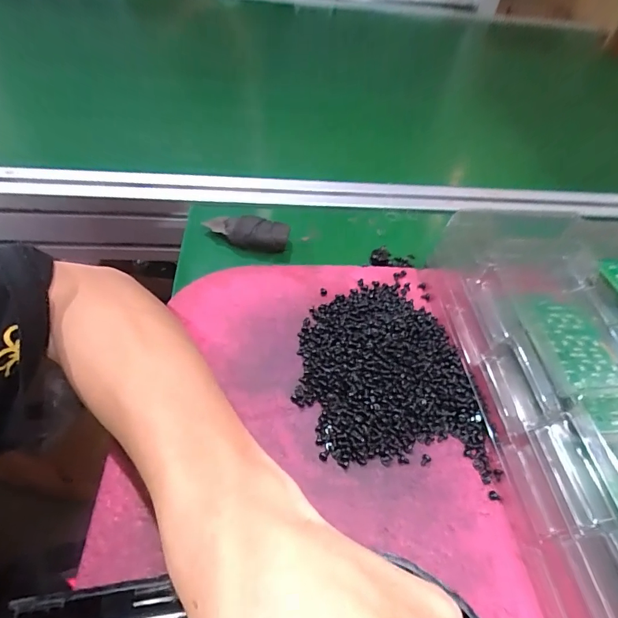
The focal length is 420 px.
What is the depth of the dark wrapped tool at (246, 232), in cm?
35.0
